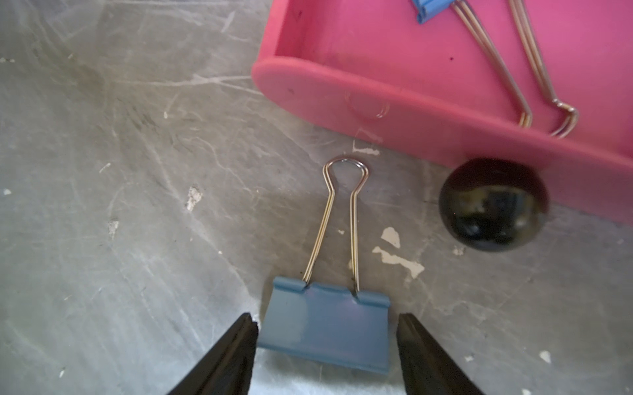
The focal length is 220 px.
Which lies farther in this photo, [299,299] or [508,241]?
[299,299]

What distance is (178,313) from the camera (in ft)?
0.358

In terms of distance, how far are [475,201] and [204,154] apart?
11.6 centimetres

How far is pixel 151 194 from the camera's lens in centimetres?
11.1

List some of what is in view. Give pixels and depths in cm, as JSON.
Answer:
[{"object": "bottom drawer", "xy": [376, 41], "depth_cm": 9.6}]

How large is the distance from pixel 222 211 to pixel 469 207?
0.104 metres

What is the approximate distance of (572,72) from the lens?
0.091 metres

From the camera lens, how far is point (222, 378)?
0.067 metres

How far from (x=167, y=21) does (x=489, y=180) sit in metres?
0.159

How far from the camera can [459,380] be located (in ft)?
0.201

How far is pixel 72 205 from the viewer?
114 mm

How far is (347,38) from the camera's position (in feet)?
0.315

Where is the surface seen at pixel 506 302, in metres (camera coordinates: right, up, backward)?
(0.083, -0.044, -0.100)

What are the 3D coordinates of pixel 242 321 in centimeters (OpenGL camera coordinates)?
(-3.1, -4.4, -8.6)

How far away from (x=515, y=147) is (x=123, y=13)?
7.11 inches

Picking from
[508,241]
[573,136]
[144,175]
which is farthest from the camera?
[144,175]

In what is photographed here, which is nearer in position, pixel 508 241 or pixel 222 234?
pixel 508 241

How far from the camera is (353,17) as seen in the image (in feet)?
0.313
